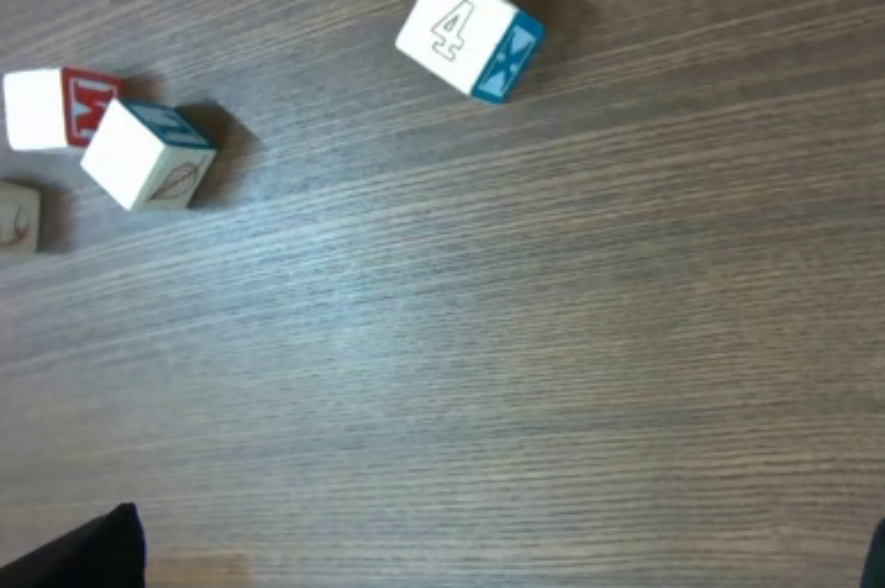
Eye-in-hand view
Input: The block at pixel (x=472, y=37) stays where it is. Does the cube at pixel (x=150, y=157) need to be moved left or right to reach it?
[A] left
[B] right
Output: B
Input: Based on this camera view, which vertical direction (up or down) moves the gripper away from the block at pixel (x=472, y=37)?
[A] up
[B] down
Output: B
Input: Which direction in the image, down or up, should the block at pixel (x=472, y=37) be moved toward the cube at pixel (x=150, y=157)?
[A] up
[B] down
Output: B
Input: Moving forward 80 mm, would the gripper's fingertips stop short of the cube at pixel (x=150, y=157)?
[A] Yes
[B] No
Output: A
